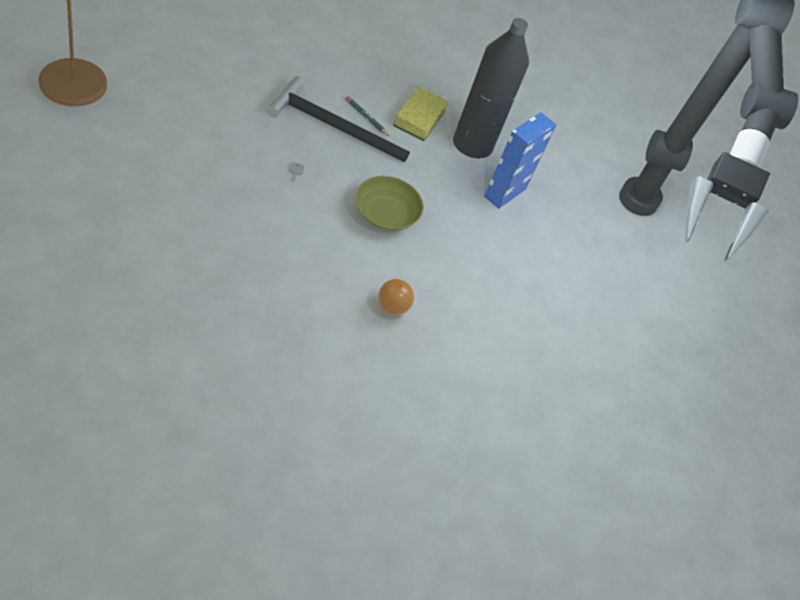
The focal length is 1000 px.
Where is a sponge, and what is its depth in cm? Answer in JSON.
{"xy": [420, 113], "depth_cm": 204.7}
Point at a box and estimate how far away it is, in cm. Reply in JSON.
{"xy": [519, 159], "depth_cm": 187.2}
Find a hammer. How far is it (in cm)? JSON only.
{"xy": [331, 119], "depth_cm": 199.5}
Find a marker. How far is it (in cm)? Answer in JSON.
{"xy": [366, 115], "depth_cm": 204.0}
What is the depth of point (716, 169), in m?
1.623
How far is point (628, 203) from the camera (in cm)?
204.6
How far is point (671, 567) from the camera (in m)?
1.599
